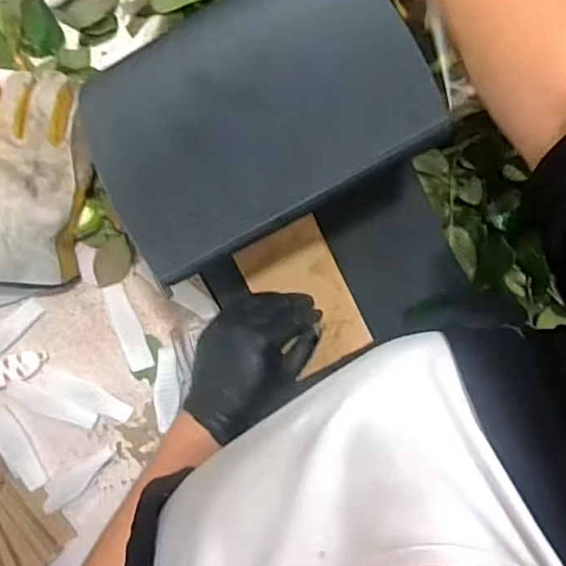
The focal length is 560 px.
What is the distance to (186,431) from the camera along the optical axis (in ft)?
1.391

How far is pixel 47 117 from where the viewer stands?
0.514 meters

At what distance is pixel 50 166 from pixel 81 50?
0.131 metres

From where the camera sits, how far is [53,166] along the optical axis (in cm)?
51.3

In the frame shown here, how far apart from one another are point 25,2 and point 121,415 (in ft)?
1.341

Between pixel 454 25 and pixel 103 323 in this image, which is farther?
pixel 103 323

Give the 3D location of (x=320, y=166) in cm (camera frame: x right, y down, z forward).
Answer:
(2.4, -7.4, 36.2)

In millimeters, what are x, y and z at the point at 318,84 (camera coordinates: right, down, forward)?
(23, -123, 353)

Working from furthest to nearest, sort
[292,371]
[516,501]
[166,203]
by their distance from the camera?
[292,371], [166,203], [516,501]

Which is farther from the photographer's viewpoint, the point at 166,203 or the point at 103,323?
the point at 103,323

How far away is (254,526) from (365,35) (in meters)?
0.287

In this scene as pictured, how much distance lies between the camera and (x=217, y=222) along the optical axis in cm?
36.4

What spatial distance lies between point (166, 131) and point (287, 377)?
215 millimetres

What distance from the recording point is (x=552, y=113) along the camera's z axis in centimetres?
32.0

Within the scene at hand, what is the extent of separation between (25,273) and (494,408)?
441mm

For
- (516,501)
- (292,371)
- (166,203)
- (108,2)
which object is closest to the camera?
(516,501)

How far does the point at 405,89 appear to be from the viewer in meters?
0.349

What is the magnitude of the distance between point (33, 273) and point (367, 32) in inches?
14.46

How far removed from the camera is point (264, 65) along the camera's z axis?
1.168ft

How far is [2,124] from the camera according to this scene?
0.509 metres

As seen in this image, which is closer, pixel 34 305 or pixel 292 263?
pixel 292 263

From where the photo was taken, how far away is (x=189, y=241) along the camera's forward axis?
14.34 inches

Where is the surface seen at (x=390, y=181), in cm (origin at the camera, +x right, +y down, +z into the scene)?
(10.0, -9.3, 51.7)
